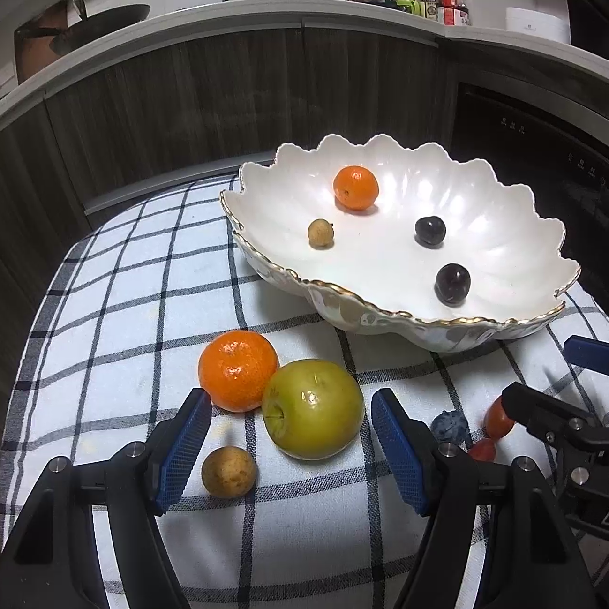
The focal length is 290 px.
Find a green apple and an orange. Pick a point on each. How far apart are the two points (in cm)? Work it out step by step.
Green apple: at (313, 406), depth ~ 11.3 cm
Orange: at (238, 362), depth ~ 14.1 cm
Gap in the image plane ~ 3.8 cm
Depth gap = 14.1 - 11.3 = 2.8 cm
Distance = sqrt(gap in the image plane**2 + depth gap**2) = sqrt(3.8**2 + 2.8**2) = 4.7 cm
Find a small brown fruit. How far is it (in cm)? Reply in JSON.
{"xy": [228, 472], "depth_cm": 11.5}
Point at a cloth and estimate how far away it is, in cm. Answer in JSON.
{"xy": [131, 309], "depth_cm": 21.2}
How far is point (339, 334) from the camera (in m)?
0.187
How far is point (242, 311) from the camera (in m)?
0.205
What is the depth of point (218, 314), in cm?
20.5
